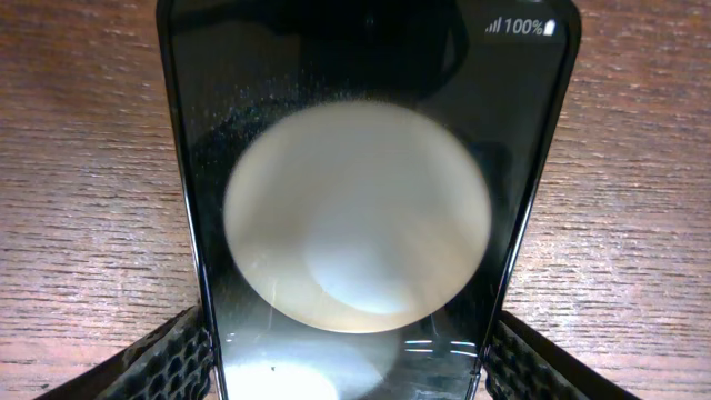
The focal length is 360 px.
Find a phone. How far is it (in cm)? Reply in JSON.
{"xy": [464, 61], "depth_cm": 6.3}
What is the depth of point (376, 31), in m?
0.06
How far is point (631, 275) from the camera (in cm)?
9.1
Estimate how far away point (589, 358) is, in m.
0.10
